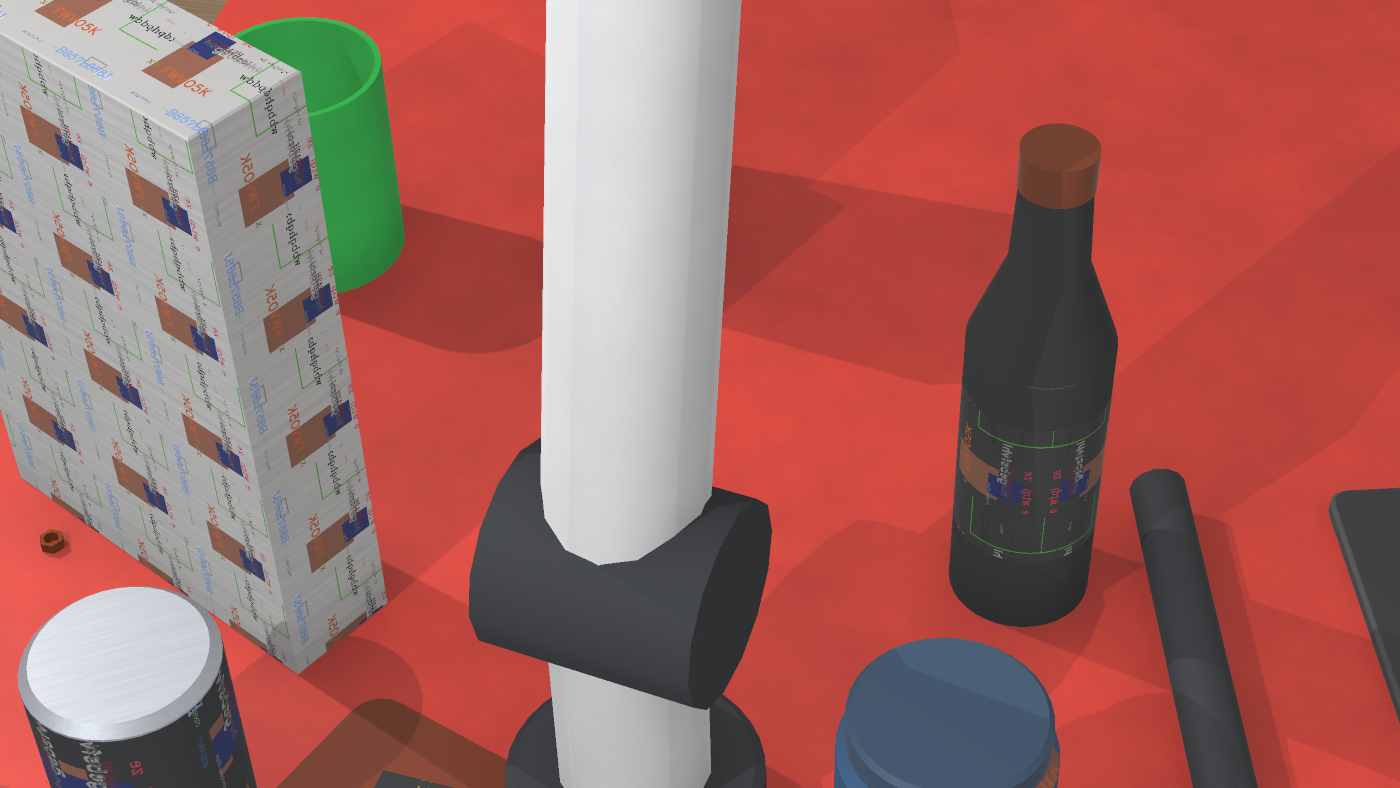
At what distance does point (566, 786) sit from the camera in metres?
0.92

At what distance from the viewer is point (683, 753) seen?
89.1 cm

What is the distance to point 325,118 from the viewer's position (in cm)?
112.5

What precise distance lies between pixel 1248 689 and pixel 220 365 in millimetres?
438

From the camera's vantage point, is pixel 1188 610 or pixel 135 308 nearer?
pixel 135 308

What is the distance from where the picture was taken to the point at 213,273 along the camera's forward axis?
863mm

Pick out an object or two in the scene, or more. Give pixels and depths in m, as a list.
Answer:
- box (180, 316): 0.900 m

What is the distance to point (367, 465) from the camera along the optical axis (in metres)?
1.10

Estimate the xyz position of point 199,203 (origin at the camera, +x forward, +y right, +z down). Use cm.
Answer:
(84.1, -17.5, -6.7)

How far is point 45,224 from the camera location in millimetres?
935

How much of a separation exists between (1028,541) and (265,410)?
313 mm

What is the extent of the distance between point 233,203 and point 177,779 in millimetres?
211

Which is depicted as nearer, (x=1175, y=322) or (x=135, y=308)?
(x=135, y=308)

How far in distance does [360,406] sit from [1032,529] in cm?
33.5

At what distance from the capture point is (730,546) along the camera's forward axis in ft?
2.70

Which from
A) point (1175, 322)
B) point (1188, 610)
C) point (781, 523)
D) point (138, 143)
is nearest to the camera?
point (138, 143)

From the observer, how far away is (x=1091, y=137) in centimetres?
89.2

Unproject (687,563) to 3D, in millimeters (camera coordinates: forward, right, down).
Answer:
(812, -4, 57)
